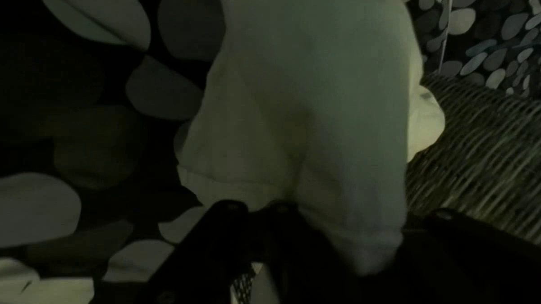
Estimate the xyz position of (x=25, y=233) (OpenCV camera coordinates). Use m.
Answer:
(-0.206, 0.068, 0.279)

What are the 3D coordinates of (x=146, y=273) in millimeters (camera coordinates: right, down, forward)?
(-150, 146, 398)

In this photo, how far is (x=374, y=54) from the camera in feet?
0.390

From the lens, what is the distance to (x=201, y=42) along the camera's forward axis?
0.264 metres

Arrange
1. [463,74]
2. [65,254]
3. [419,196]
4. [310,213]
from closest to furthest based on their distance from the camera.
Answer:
1. [310,213]
2. [419,196]
3. [65,254]
4. [463,74]

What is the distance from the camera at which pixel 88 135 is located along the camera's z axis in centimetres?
26.0

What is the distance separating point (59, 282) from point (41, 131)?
184mm

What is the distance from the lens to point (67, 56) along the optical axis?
0.719 feet

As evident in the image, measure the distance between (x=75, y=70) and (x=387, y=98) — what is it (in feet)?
0.687

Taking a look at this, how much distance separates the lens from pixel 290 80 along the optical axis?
123mm

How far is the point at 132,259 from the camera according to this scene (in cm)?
37.5

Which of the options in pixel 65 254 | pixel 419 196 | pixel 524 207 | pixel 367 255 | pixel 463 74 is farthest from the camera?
pixel 463 74

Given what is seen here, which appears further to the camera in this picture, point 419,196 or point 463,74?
point 463,74

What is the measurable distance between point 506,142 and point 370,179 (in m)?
0.210

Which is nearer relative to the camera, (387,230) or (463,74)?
(387,230)

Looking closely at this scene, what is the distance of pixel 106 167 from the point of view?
28.5cm

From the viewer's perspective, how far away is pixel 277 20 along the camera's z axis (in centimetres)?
12.6

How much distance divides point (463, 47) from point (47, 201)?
0.544 meters

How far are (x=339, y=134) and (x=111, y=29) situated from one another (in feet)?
0.613

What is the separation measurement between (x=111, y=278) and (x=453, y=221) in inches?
14.96

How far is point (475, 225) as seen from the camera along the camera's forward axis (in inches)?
4.46

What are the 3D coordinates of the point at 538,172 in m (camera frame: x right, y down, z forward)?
(0.190, 0.015, 0.234)

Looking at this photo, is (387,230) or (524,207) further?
(524,207)
